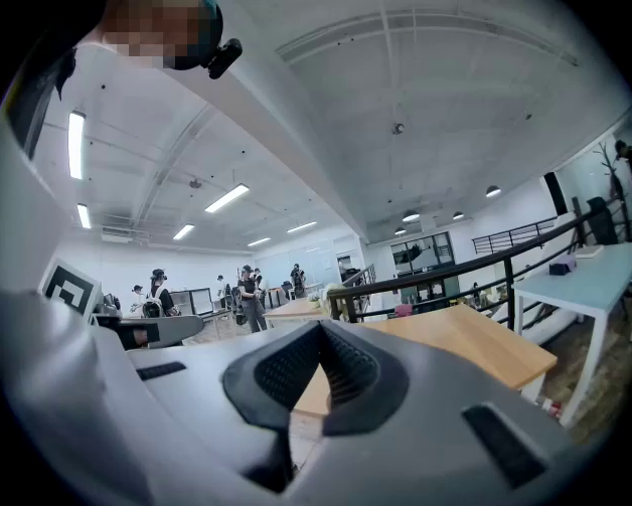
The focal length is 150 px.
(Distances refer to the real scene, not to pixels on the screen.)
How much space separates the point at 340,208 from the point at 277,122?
184.5 centimetres

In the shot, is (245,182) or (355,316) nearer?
(355,316)

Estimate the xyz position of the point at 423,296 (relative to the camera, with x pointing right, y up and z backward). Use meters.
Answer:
(4.745, -1.969, -5.757)

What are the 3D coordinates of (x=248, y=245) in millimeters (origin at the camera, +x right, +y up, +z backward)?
(-3146, 312, -6664)

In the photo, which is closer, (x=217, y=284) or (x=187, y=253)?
(x=187, y=253)

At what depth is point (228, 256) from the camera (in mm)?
6064

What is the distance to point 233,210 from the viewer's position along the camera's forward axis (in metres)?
4.55

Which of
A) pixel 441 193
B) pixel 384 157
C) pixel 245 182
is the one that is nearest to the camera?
pixel 384 157

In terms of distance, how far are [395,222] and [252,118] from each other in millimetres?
6533

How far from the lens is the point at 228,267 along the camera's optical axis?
5.92 meters

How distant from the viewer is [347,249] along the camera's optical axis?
577.3 cm

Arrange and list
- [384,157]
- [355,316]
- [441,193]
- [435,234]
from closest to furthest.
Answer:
[355,316]
[384,157]
[441,193]
[435,234]

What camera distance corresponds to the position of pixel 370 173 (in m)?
3.45

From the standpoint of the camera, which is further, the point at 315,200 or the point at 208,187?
the point at 315,200

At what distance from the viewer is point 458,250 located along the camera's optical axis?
4808mm

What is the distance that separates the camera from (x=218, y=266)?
5.55 metres

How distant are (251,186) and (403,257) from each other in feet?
20.00

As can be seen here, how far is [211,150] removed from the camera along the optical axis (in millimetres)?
2212

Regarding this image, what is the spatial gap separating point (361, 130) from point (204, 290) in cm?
408.9

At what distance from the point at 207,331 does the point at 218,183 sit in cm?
406.0

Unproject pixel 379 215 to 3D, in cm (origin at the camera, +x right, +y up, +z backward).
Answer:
(257.7, 149.5, -569.2)

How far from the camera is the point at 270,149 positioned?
3.299ft

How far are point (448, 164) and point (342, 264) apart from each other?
15.758 ft
